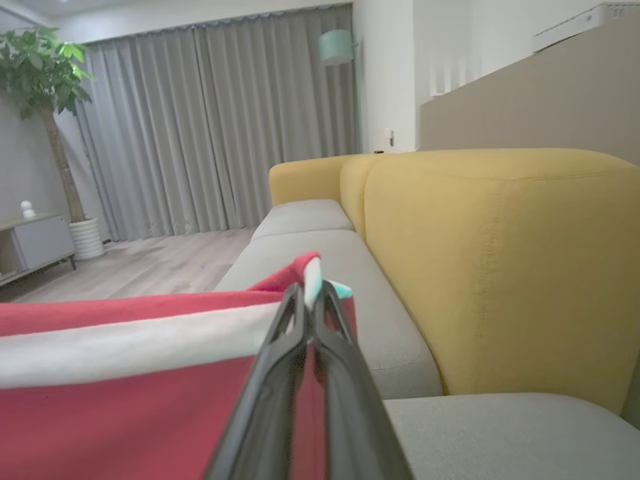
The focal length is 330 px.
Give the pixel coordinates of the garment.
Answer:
(80, 399)

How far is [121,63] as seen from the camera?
3323 millimetres

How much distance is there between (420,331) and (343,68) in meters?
3.31

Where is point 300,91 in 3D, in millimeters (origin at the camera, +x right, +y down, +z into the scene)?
(-203, -1509, 3468)

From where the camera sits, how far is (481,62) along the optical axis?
159.4 centimetres

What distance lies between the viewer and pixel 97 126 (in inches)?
135.38

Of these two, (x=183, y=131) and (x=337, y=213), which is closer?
(x=337, y=213)

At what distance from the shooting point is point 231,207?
3715mm

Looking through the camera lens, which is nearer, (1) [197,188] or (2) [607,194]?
(2) [607,194]

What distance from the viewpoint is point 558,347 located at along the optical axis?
52.1cm

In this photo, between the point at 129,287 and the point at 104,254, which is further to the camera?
the point at 104,254

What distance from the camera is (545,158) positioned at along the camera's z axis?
52.8cm

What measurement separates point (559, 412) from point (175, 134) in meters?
3.83

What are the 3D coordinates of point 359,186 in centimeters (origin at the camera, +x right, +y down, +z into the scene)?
(19.7, -26.5, 168.2)

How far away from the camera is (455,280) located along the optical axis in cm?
57.0

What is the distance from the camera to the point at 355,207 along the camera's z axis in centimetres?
178.1

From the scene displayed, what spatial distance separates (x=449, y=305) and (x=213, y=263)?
2.17 metres

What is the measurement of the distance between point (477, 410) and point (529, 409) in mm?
70
